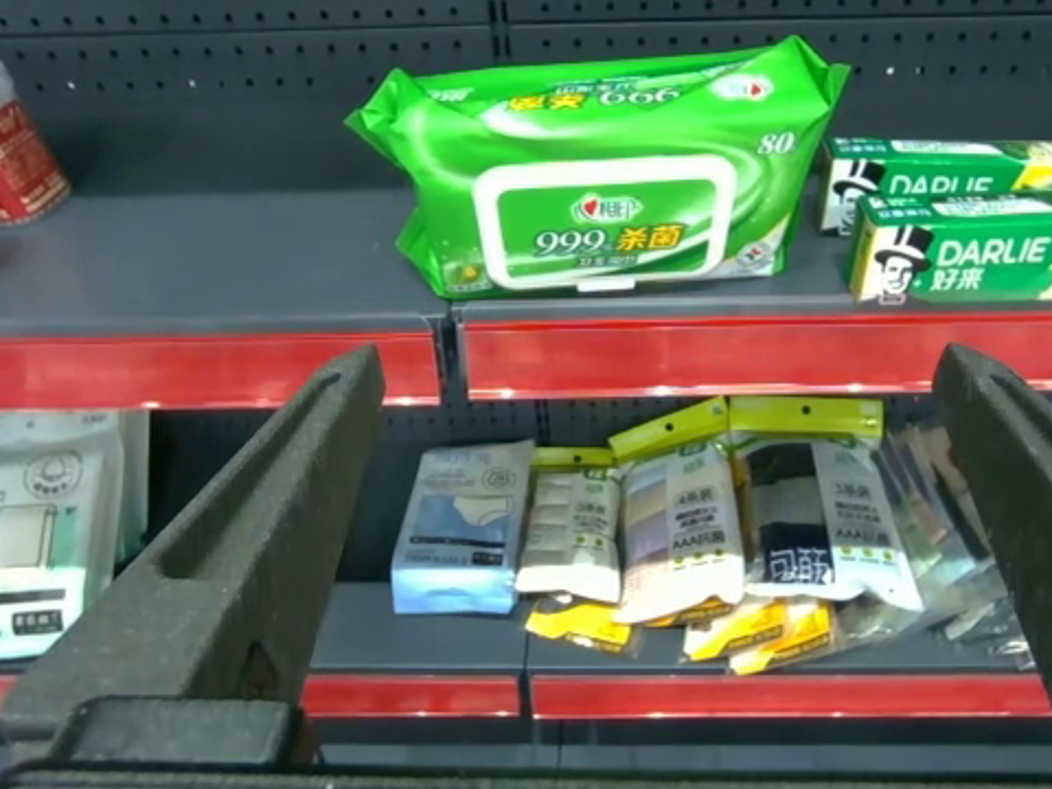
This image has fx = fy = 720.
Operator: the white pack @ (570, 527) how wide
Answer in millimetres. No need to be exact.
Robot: 90 mm
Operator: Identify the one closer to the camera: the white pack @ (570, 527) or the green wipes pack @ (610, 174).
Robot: the green wipes pack
